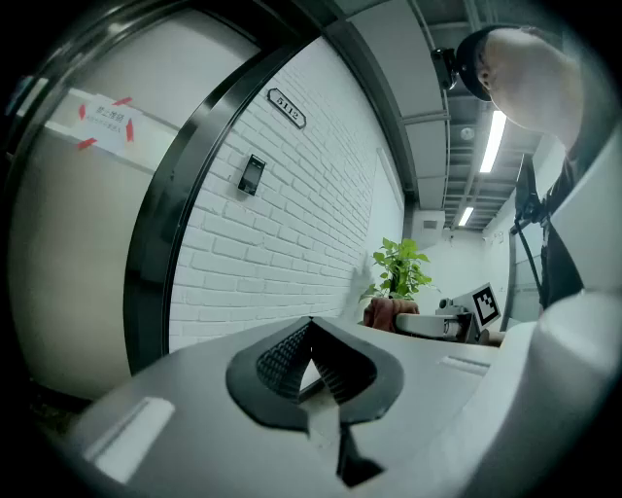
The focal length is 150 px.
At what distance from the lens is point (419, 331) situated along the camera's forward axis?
6.48 inches

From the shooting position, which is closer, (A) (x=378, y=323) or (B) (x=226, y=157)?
(A) (x=378, y=323)

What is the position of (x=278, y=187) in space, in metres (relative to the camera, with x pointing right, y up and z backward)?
(-0.149, 0.272, -0.626)

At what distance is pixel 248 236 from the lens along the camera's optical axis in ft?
1.794

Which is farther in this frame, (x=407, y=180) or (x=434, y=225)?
(x=434, y=225)

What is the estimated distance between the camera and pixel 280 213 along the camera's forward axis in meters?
0.651

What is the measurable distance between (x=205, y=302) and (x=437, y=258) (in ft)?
16.731

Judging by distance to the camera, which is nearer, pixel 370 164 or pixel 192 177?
pixel 192 177

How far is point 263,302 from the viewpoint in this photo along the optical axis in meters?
0.623

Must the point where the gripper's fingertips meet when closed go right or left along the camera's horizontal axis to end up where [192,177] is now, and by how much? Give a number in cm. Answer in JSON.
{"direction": "left", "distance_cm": 36.1}

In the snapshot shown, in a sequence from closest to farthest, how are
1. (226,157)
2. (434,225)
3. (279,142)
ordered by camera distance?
(226,157) → (279,142) → (434,225)

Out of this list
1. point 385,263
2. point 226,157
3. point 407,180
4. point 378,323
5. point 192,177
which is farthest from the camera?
point 407,180

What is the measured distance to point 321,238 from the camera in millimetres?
894

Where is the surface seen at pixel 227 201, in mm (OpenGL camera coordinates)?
(-299, 163, -471)

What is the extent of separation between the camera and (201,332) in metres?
0.419

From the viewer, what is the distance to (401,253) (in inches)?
53.03

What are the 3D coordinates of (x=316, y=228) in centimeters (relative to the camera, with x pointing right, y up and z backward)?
(2.8, 11.3, -85.0)

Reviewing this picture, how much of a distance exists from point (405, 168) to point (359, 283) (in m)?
3.018

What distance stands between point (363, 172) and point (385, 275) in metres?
1.152

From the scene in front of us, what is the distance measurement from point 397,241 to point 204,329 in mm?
3408

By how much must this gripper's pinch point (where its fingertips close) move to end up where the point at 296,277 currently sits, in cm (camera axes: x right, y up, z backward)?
(-8.6, -10.9, -66.0)

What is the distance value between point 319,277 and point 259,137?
81.7 centimetres

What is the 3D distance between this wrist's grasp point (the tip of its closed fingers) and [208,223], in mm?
496

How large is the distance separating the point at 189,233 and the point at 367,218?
147.9 cm

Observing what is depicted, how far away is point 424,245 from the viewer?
3612mm

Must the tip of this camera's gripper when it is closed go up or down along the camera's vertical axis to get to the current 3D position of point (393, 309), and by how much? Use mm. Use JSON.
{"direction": "down", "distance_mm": 40}

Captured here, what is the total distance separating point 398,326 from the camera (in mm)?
182
